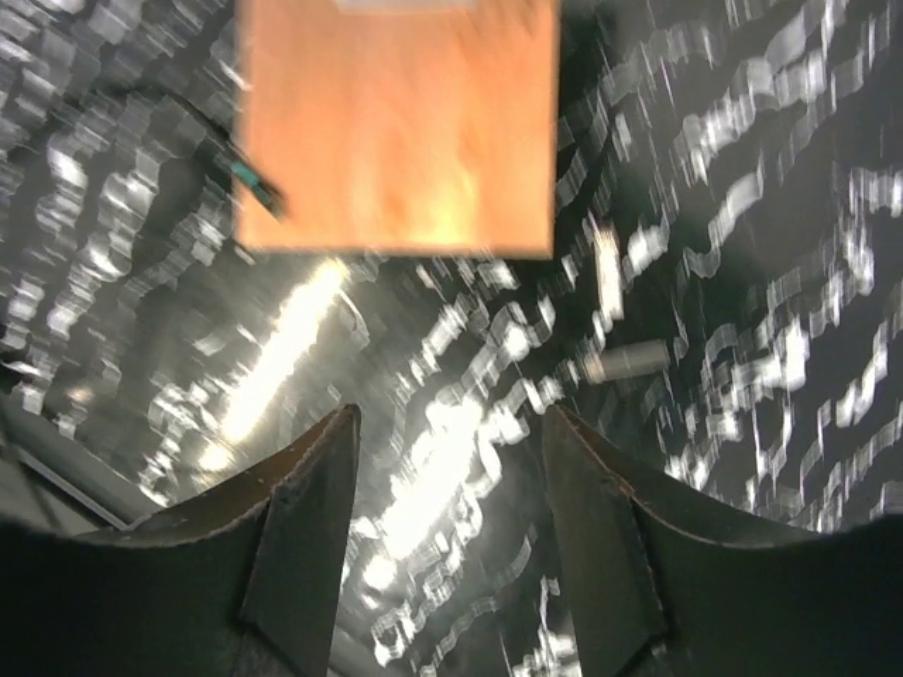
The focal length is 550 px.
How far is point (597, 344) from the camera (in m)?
0.388
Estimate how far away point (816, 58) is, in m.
0.370
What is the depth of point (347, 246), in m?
0.393
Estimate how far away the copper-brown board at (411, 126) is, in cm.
39.0
